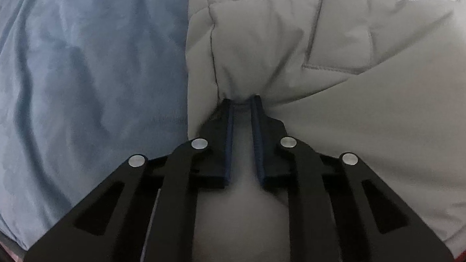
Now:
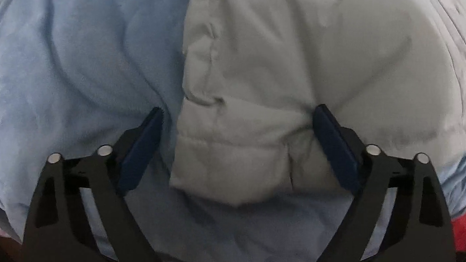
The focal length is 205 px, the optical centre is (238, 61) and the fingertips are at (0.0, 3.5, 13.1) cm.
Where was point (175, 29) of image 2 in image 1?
[163, 126]
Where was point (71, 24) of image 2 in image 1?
[48, 108]
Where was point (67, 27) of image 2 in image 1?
[45, 111]
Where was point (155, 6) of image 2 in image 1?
[132, 85]
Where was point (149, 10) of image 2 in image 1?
[125, 92]
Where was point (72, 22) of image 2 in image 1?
[48, 103]
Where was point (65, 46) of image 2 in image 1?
[44, 138]
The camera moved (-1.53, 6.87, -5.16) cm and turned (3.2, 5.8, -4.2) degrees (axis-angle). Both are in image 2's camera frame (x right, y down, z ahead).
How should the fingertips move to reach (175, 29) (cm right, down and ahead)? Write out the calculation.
Same point in image 1: (163, 126)
Lens distortion: small
Corrected for the turn = (163, 126) rotated by (-3.2, -5.8, 4.2) degrees = (131, 135)
Disparity in y = 135 − 29 = 106 px
Pixels from centre = 135 − 61 = 74 px
Depth = (focal length × move down − pixels from centre × move ahead) ÷ disparity = (205 × 6.87 − 74 × (-5.16)) ÷ 106 = (1408.35 − (-381.84)) ÷ 106 = 1790.19 ÷ 106 = 16.9 cm
Right of the camera ≈ -5.4 cm
Down from the camera ≈ -2.7 cm
Offset = (right, down, depth) − fingertips = (-5.4, -2.7, 16.9) − (0.0, 3.5, 13.1) = (-5.4, -6.2, 3.8) cm
Is that point where the fingertips would close? no
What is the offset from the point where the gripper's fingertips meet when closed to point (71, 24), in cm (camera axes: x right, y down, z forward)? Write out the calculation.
Same point in image 1: (48, 108)
Lens distortion: too large to triangulate
Depth by eye ≈ 14.9 cm
Right of the camera ≈ -16.5 cm
Down from the camera ≈ -3.6 cm
Offset = (right, down, depth) − fingertips = (-16.5, -3.6, 14.9) − (0.0, 3.5, 13.1) = (-16.5, -7.1, 1.8) cm
Is that point where the fingertips would close? no
